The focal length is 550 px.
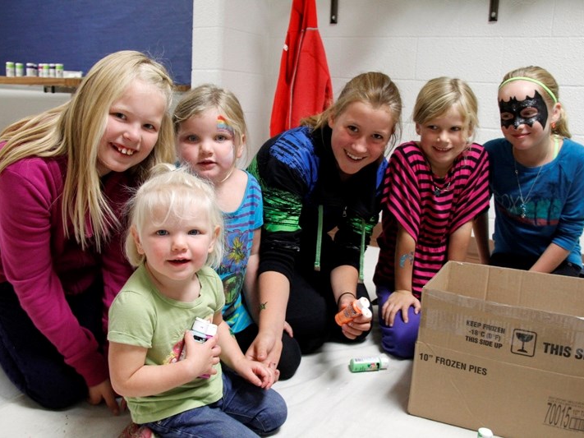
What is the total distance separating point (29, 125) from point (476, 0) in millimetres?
1944

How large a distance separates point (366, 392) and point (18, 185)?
0.94 metres

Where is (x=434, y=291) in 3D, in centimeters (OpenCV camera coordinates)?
(31, 16, 118)

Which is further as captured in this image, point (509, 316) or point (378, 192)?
point (378, 192)

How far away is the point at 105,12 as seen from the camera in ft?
10.1

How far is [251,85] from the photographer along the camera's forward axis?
291 centimetres

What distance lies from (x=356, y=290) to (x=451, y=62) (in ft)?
4.46

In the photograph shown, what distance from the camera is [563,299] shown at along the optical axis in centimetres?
138

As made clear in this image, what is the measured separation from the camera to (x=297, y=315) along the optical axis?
1528 mm

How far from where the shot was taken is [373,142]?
56.1 inches

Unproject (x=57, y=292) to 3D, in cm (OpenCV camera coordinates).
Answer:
(-51, 16, 119)

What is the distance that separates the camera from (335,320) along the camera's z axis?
1.50 m

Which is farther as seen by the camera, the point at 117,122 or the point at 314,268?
the point at 314,268

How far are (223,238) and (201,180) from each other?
0.16 m

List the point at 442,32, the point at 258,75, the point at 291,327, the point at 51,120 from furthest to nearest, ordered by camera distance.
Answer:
1. the point at 258,75
2. the point at 442,32
3. the point at 291,327
4. the point at 51,120

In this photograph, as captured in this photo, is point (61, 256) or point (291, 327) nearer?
point (61, 256)

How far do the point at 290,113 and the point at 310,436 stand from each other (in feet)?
5.73

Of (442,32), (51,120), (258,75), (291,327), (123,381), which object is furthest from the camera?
(258,75)

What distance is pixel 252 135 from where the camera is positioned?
9.79 feet

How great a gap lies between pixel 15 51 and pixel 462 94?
3166mm

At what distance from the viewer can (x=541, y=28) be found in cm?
226

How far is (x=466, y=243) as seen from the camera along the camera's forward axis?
159 centimetres

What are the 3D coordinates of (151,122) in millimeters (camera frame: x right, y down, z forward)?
(-311, -213, 1208)
